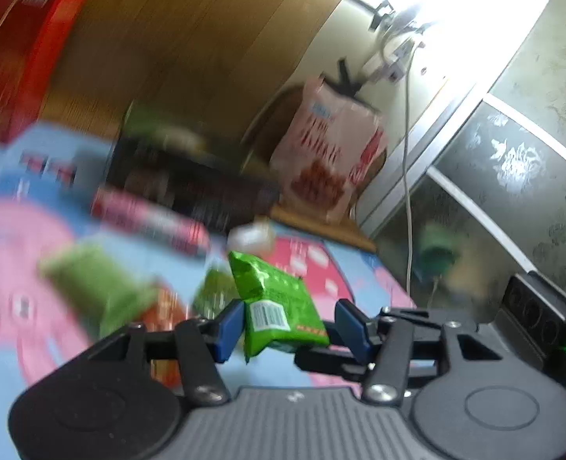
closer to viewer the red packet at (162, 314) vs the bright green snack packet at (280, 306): The bright green snack packet.
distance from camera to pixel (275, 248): 39.8 centimetres.
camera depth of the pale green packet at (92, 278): 16.3 centimetres.
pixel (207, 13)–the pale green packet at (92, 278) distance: 37.6 centimetres.
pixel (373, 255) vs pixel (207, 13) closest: Pixel (207, 13).
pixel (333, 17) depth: 41.5 centimetres.
